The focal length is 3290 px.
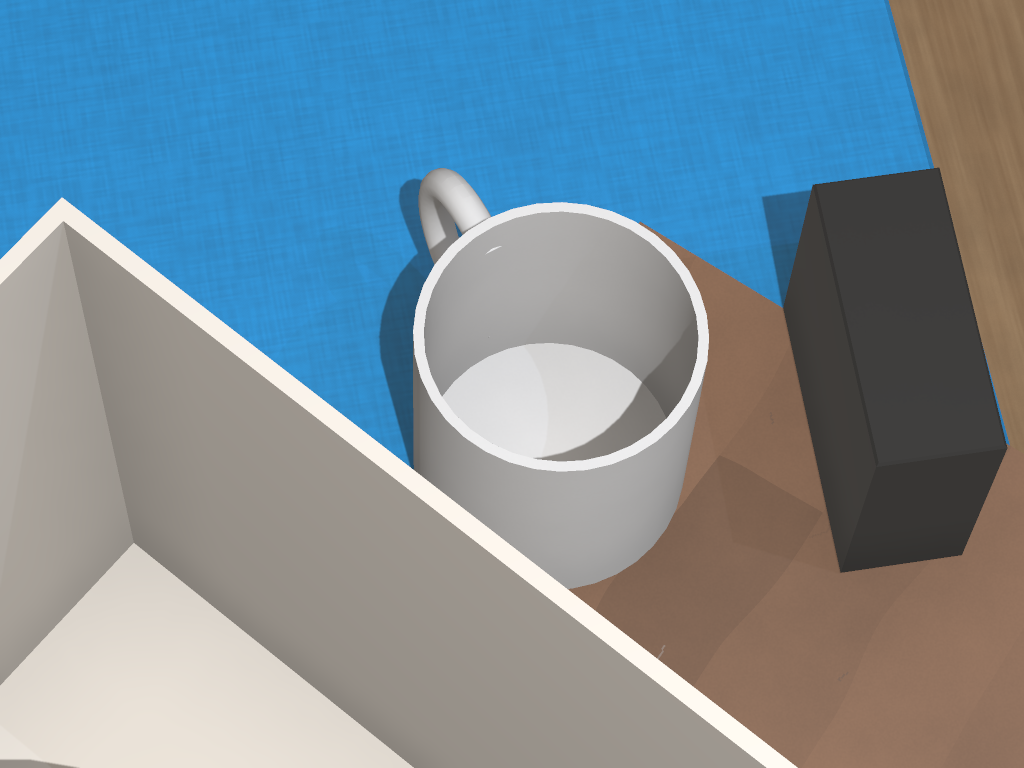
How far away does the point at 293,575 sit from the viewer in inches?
35.33

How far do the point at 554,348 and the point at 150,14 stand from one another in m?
0.178

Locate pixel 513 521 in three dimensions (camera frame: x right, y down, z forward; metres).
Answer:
(0.000, 0.040, 0.948)

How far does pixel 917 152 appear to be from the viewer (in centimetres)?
105.9

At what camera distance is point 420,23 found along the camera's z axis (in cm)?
107.3

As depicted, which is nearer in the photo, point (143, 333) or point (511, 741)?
point (143, 333)

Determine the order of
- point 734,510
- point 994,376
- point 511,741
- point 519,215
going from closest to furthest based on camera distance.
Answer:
point 511,741
point 519,215
point 734,510
point 994,376

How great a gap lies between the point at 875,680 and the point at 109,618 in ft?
0.755

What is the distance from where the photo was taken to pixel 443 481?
0.956 metres

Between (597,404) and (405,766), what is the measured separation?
5.11 inches

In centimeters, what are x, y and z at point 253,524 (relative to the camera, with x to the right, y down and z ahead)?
(-7.0, 3.8, 88.6)

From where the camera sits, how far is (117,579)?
0.989 meters

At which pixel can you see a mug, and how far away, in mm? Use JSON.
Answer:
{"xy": [555, 376], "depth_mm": 1019}

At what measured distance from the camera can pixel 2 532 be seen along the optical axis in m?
0.895

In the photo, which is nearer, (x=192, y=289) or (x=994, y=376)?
(x=192, y=289)

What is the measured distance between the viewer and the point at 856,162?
1.057 m

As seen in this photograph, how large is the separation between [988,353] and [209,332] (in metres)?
1.307

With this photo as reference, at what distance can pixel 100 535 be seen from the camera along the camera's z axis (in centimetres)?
96.4
